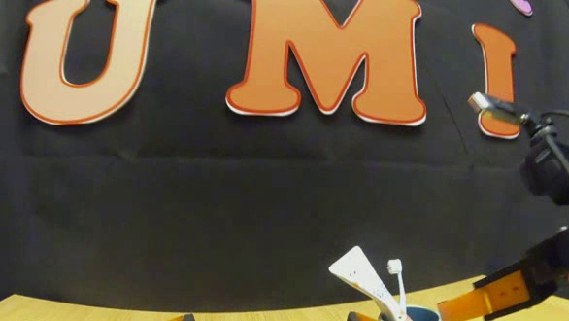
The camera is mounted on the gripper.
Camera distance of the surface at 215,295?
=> 19.1 in.
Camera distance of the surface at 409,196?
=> 21.6 in.
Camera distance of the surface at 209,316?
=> 18.8 in.
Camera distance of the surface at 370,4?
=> 19.5 in.
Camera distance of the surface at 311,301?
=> 20.8 in.
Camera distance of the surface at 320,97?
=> 19.2 in.
